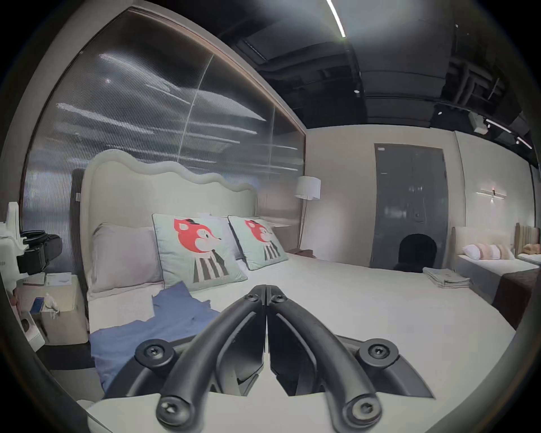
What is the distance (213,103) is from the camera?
1192 mm

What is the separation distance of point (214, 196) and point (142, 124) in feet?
2.613

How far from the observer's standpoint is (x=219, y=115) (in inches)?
50.31

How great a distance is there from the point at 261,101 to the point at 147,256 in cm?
216.1

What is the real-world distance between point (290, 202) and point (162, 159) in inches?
80.86

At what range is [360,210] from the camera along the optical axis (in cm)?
247.8

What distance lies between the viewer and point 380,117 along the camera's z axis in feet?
6.987

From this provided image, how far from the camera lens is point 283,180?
7.879 feet

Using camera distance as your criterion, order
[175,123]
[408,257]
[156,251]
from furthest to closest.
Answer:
1. [408,257]
2. [175,123]
3. [156,251]

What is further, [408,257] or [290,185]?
[290,185]

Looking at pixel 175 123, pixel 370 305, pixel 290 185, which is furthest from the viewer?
pixel 290 185

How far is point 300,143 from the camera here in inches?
114.54

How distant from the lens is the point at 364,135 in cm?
242.4

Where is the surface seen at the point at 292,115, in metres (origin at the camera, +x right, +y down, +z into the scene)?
(0.391, -1.804, 2.456)

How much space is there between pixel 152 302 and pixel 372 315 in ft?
2.660

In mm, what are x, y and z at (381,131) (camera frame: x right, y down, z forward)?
(2066, -1600, 2239)

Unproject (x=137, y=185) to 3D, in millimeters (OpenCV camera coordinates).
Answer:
(-795, -190, 731)

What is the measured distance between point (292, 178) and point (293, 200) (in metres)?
0.379

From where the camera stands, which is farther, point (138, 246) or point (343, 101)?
point (343, 101)

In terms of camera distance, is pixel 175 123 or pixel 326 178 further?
pixel 326 178

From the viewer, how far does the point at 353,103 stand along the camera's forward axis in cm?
250.0

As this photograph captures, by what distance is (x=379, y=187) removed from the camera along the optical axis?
2.322m

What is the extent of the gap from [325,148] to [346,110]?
3.388ft
